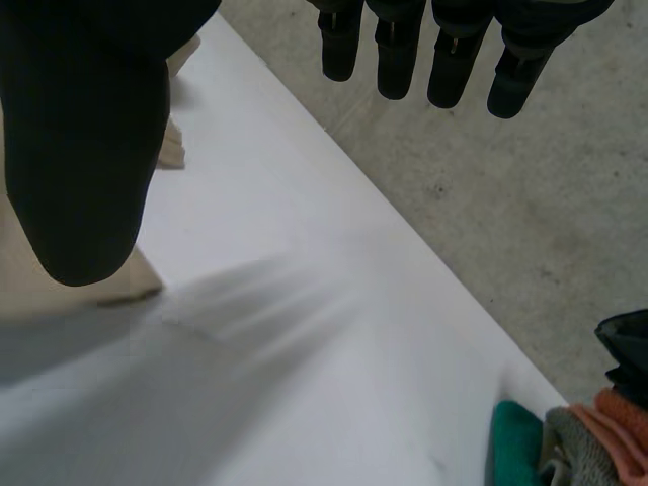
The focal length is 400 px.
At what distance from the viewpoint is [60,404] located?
0.561 ft

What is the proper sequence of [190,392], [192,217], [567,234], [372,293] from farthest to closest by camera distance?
[567,234] → [372,293] → [192,217] → [190,392]

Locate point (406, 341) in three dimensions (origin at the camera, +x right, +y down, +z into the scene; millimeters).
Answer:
(86, 102, 398)

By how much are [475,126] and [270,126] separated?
0.313m

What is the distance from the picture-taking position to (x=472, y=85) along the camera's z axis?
60.4cm

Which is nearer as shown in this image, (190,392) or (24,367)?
(24,367)

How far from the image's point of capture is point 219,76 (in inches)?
21.84

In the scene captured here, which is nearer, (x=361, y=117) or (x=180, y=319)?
(x=180, y=319)

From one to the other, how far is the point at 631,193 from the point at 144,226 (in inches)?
23.65

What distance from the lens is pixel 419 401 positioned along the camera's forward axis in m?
0.344

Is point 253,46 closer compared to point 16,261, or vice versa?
point 16,261

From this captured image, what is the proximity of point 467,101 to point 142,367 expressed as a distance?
58.6cm

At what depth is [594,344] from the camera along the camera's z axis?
1.904 feet

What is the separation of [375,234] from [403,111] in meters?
0.246

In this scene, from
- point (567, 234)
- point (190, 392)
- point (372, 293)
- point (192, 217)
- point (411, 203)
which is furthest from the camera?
point (411, 203)

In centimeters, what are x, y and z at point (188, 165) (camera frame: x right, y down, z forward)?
(-11.7, -6.6, 35.5)

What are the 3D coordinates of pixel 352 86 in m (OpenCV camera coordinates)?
(0.057, -0.268, 0.696)

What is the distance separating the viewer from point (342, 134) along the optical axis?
72.0 centimetres

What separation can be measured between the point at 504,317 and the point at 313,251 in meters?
0.400

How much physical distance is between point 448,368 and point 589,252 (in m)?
0.313

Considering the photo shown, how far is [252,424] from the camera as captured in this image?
0.737 ft

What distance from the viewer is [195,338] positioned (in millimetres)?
238

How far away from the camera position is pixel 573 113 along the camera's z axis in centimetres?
54.9
